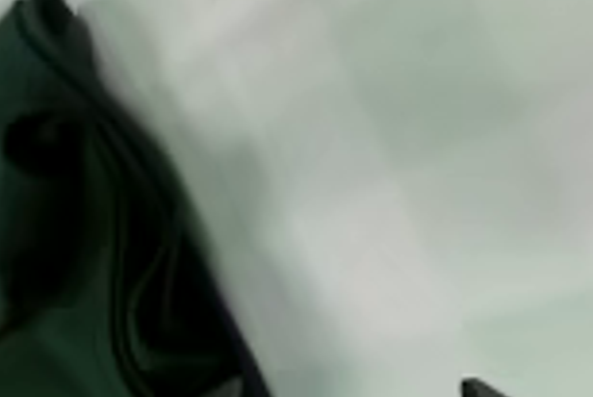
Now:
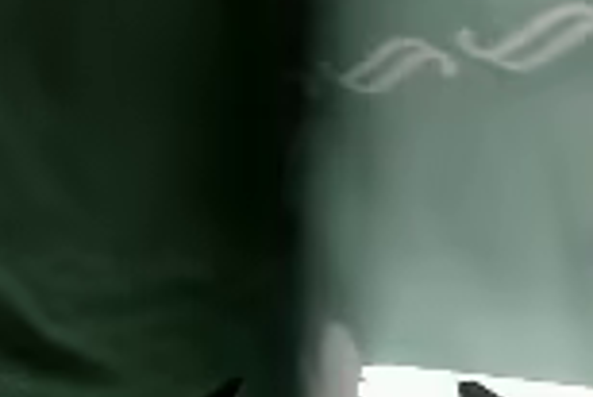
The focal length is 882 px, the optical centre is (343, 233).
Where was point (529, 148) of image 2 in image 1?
out of view
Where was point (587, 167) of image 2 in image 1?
out of view
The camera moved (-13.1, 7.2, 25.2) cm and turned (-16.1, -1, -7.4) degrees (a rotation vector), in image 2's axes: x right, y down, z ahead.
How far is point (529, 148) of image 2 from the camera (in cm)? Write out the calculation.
Match in image 1: out of view, so can't triangulate
Estimated depth ≈ 16.9 cm
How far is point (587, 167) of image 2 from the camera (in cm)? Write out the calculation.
Match in image 1: out of view, so can't triangulate
Estimated depth ≈ 16.3 cm
